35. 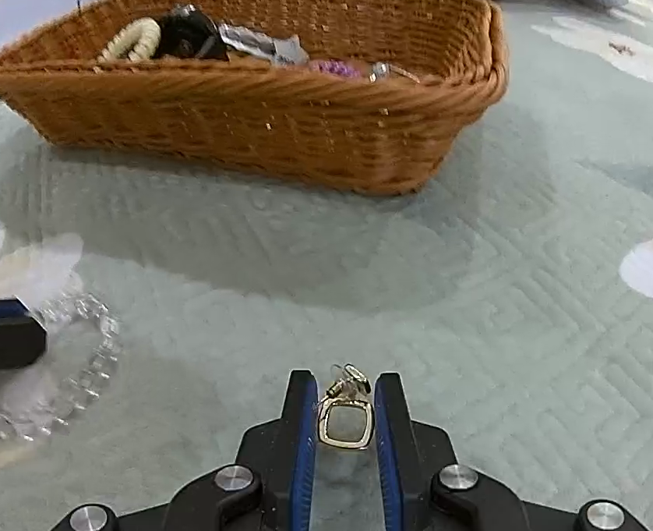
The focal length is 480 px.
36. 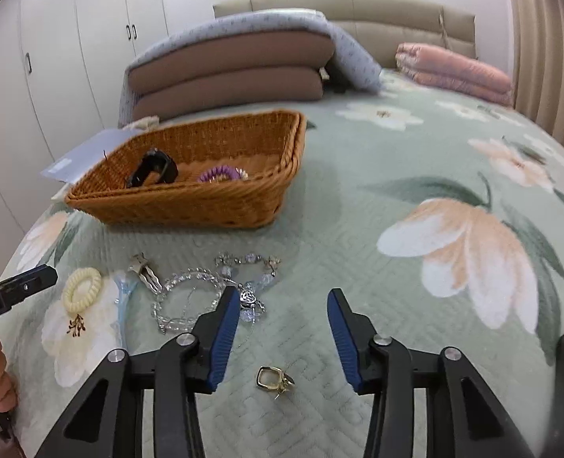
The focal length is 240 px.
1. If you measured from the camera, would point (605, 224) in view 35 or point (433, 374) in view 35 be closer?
Point (433, 374) in view 35.
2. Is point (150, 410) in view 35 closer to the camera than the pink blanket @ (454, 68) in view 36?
Yes.
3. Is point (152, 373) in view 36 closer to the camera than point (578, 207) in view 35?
Yes.
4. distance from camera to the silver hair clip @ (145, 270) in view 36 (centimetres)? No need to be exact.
19 cm.
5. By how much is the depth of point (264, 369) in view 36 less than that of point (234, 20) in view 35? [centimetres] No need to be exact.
19 cm.
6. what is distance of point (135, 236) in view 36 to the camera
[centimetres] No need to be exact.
24 cm.
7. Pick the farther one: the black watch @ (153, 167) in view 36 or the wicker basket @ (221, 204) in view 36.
The black watch.
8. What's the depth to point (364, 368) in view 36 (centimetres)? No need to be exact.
7 cm.
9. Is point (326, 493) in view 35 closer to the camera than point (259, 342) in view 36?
Yes.
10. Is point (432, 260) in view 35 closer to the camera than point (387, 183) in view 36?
Yes.
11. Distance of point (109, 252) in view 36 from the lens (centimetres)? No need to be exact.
22 cm.
